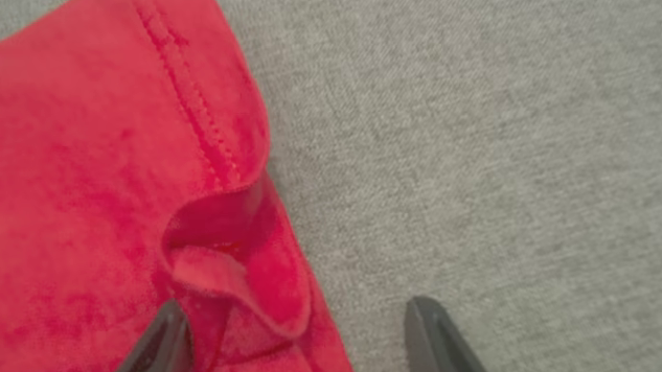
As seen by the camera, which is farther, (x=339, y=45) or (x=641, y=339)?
(x=339, y=45)

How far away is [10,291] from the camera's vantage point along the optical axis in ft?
0.317

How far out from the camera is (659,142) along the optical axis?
0.373 feet

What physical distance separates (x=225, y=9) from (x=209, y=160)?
0.055m

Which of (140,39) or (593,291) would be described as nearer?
(593,291)

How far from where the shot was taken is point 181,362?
0.276 feet

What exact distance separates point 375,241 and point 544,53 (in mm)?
63

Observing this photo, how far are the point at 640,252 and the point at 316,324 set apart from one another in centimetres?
6.3

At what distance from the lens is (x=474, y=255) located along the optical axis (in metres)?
0.101

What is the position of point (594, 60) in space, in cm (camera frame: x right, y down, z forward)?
(6.0, -2.8, 12.7)

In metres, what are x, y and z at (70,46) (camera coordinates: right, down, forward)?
(-0.062, -0.033, 0.124)

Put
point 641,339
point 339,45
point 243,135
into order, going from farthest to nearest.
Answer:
point 339,45 → point 243,135 → point 641,339

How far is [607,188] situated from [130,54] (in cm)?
10.8

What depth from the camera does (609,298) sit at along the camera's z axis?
0.096 metres

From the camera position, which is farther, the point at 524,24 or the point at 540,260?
the point at 524,24

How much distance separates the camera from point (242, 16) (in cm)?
14.2

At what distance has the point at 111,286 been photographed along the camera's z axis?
98 mm

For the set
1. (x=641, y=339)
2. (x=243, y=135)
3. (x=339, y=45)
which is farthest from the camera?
(x=339, y=45)

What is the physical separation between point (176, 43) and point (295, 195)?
48mm

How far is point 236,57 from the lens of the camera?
123 millimetres

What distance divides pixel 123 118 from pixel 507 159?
8.3 centimetres

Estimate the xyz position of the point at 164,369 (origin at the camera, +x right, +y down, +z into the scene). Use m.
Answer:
(-0.027, 0.030, 0.079)

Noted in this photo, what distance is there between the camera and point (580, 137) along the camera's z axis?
0.115 meters
